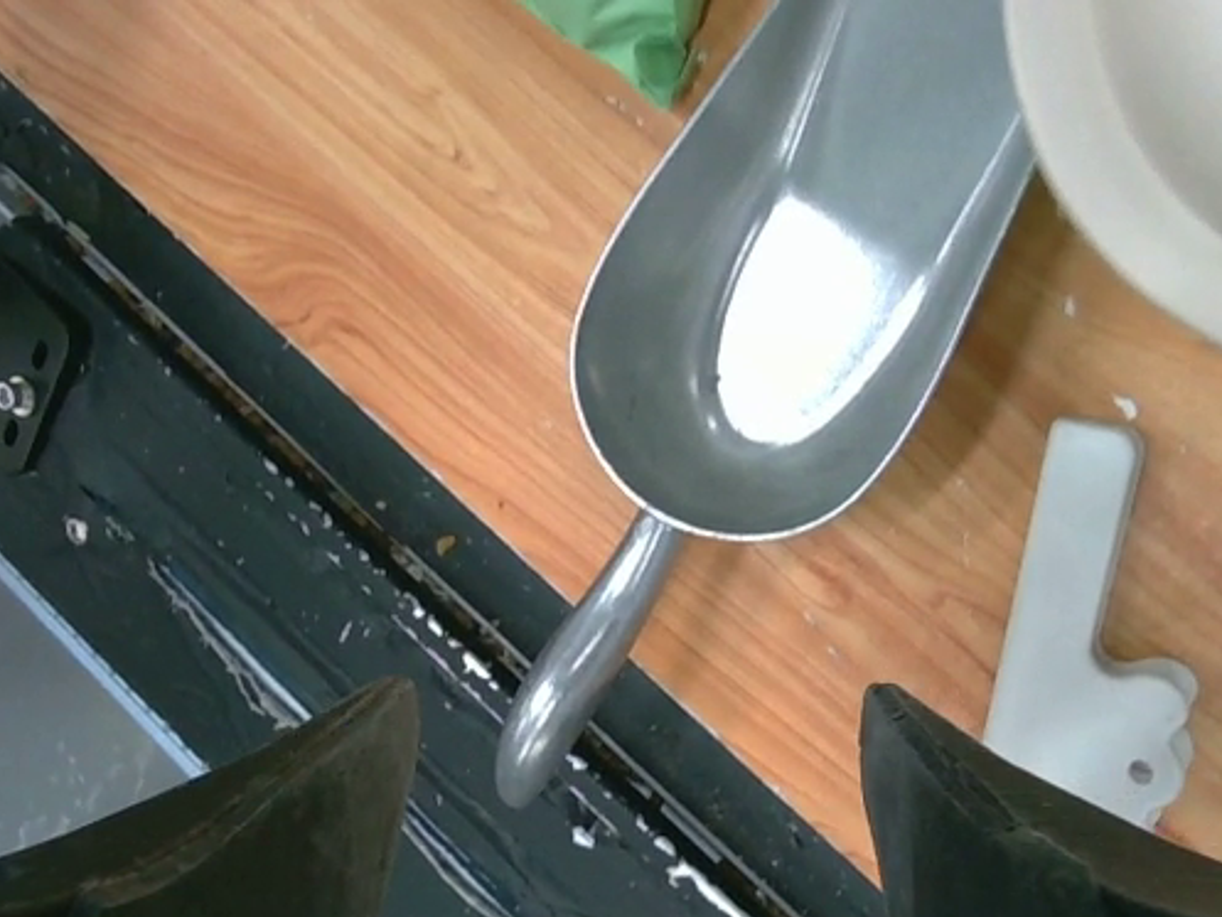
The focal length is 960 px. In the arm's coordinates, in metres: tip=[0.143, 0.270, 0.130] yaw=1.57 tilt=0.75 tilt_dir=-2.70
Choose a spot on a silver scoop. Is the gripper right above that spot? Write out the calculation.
Silver scoop: pixel (785, 288)
Spot straight below the gripper: (815, 575)
Offset right in the image ≈ -0.008 m
Offset up in the image ≈ 0.073 m
Image right, in the arm's axes = (cos(yaw), sin(yaw)) = (cos(1.57), sin(1.57)) = (0.001, 1.000)
Image up, in the arm's axes = (-sin(yaw), cos(yaw)) = (-1.000, 0.001)
Move = offset right × image right + offset up × image up = -0.008 × (0.001, 1.000) + 0.073 × (-1.000, 0.001) = (-0.073, -0.008) m
Target = tip + move = (0.143, 0.270) + (-0.073, -0.008) = (0.070, 0.262) m
Length of the move = √((-0.073)² + (-0.008)²) = 0.073 m
Lined up (within 0.02 m)? 0.073 ≥ 0.02, so no
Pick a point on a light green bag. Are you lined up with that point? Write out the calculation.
Light green bag: pixel (638, 35)
Spot straight below the gripper: (815, 575)
Offset right in the image ≈ -0.041 m
Offset up in the image ≈ 0.130 m
Image right, in the arm's axes = (cos(yaw), sin(yaw)) = (cos(1.57), sin(1.57)) = (0.001, 1.000)
Image up, in the arm's axes = (-sin(yaw), cos(yaw)) = (-1.000, 0.001)
Move = offset right × image right + offset up × image up = -0.041 × (0.001, 1.000) + 0.130 × (-1.000, 0.001) = (-0.130, -0.041) m
Target = tip + move = (0.143, 0.270) + (-0.130, -0.041) = (0.013, 0.229) m
Length of the move = √((-0.130)² + (-0.041)²) = 0.136 m
Lined up (within 0.02 m)? 0.136 ≥ 0.02, so no
